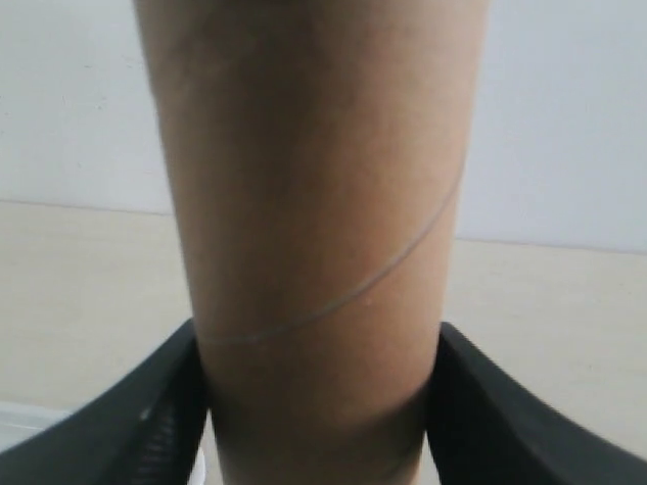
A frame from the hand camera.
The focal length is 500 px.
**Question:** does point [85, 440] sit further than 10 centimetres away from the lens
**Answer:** No.

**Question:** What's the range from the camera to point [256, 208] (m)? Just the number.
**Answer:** 0.067

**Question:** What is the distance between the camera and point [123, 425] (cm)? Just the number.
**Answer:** 7.4

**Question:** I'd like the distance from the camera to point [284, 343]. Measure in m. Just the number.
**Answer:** 0.078

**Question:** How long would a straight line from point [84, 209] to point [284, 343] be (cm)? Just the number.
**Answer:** 51.8

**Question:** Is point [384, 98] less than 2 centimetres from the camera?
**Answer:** No.

